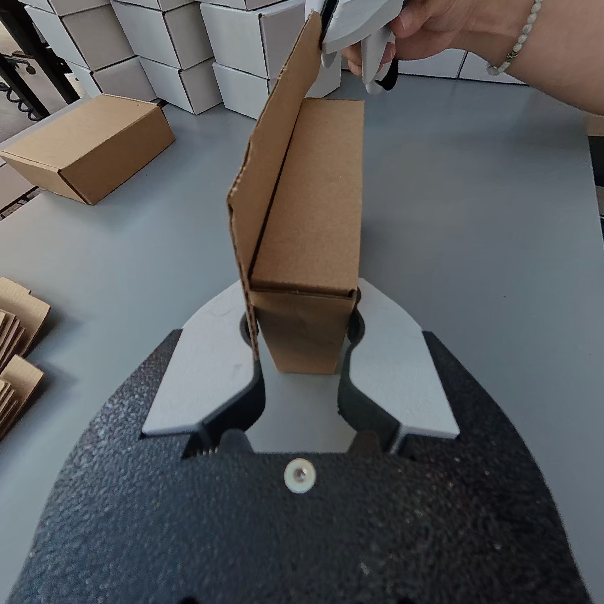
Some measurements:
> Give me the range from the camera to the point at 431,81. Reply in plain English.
Roughly 39.8 cm from the viewpoint.
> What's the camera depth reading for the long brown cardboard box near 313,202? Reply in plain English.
Roughly 11.3 cm from the viewpoint.
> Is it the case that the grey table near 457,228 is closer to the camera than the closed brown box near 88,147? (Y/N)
Y
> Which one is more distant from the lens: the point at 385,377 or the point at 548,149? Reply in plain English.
The point at 548,149 is more distant.
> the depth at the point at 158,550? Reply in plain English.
About 4.0 cm from the camera.
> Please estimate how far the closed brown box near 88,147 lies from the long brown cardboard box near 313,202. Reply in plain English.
Estimated: 31.6 cm.
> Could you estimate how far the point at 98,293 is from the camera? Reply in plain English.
22.9 cm.
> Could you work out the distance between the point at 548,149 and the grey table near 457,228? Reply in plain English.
18.0 cm or so.
